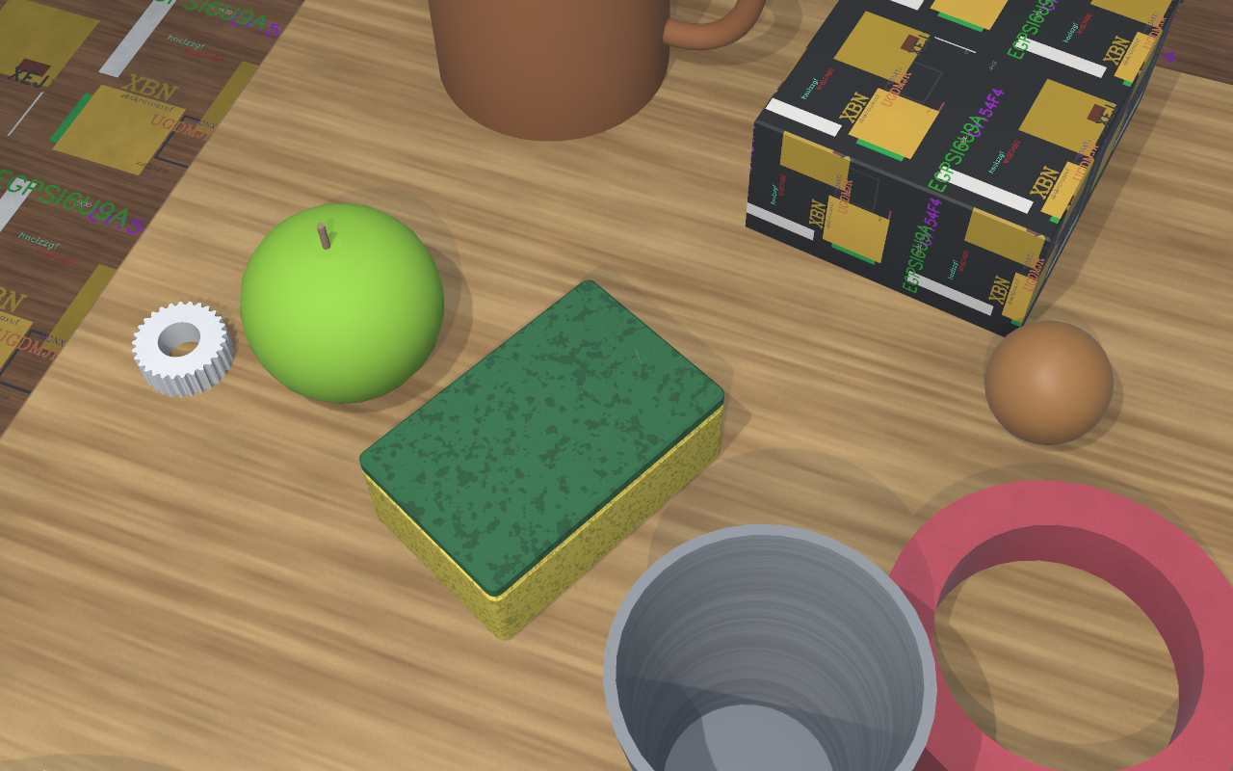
In the real scene, the surface at (1074, 394) and the box @ (951, 141) are separated by 9.2 cm, point to point.
Seen from the camera, the surface at (175, 33) lies further off than the box @ (951, 141) by about 108.7 cm.
In this image, the depth of the sponge @ (544, 456) is roughly 45.3 cm.
Between the surface at (910, 613) and the gear @ (190, 365), the one lying at greater depth is the gear @ (190, 365).
